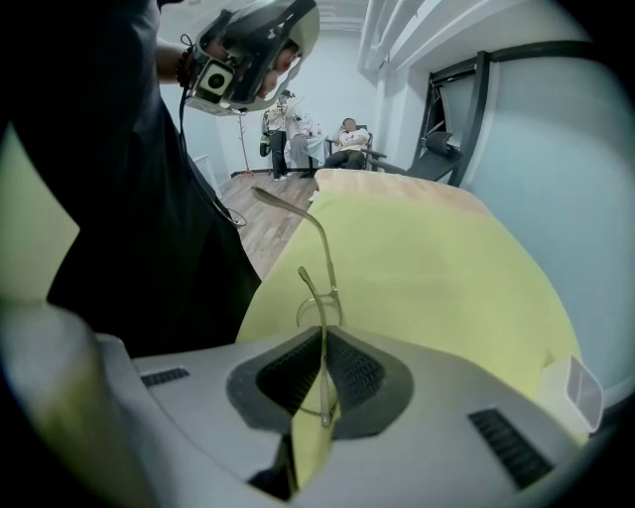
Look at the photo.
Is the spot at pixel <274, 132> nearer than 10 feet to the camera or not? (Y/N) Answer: Y
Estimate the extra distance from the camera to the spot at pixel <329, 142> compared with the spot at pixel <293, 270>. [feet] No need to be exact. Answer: 6
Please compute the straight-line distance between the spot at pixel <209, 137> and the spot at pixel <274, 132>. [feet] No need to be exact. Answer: 4
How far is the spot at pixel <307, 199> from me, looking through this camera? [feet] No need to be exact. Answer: 6
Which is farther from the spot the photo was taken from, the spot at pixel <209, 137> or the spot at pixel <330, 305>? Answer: spot at pixel <209, 137>
